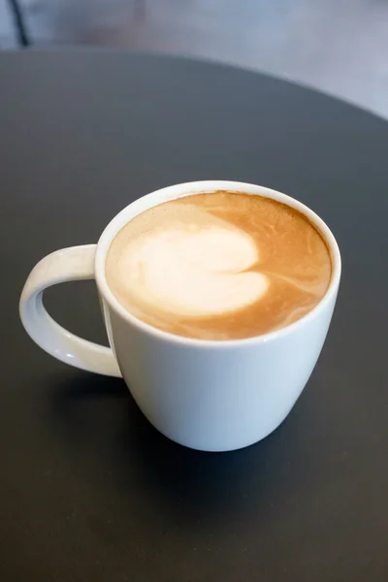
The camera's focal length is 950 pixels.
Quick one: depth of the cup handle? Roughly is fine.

37 centimeters.

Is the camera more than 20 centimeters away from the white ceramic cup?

Yep.

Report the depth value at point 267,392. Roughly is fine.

34 centimeters.

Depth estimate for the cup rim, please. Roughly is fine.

38 centimeters.

